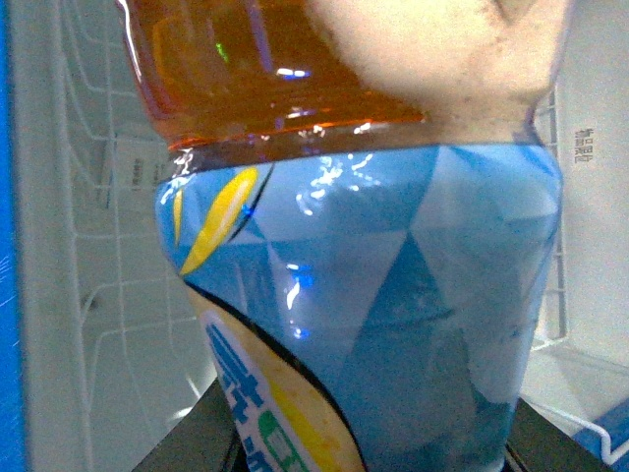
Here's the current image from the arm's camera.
**how about the spot at pixel (244, 201), is it farther than 0.1 m from the camera**
no

**What distance is the spot at pixel (165, 445) from the camera at?**
Close to 0.062 m.

**What is the true 3D distance from the spot at pixel (244, 201) to the spot at pixel (165, 445)?**
0.041 m or so.

